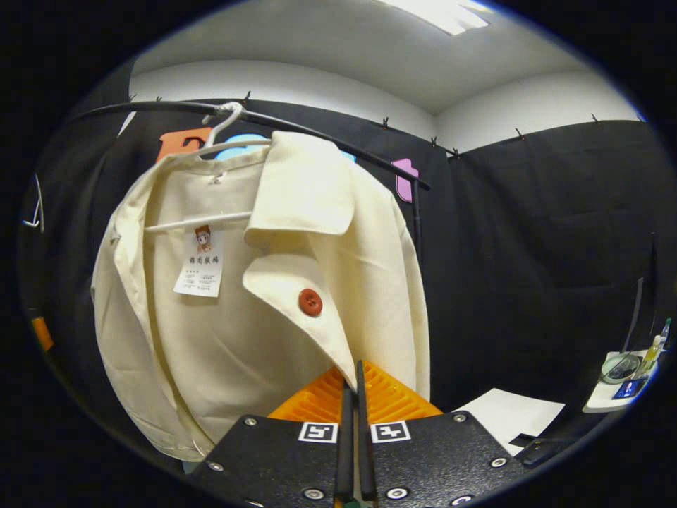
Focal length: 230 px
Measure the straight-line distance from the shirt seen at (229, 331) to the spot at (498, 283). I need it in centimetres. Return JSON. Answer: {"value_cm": 126.2}
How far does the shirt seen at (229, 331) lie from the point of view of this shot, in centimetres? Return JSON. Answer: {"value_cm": 18.7}
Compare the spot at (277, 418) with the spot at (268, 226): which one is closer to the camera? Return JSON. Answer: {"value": "spot at (277, 418)"}
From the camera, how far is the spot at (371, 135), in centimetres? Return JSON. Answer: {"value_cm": 107.9}
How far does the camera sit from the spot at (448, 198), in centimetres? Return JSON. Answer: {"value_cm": 126.7}
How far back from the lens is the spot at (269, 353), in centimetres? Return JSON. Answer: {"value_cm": 18.3}
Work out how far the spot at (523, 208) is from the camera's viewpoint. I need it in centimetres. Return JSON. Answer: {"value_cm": 89.5}
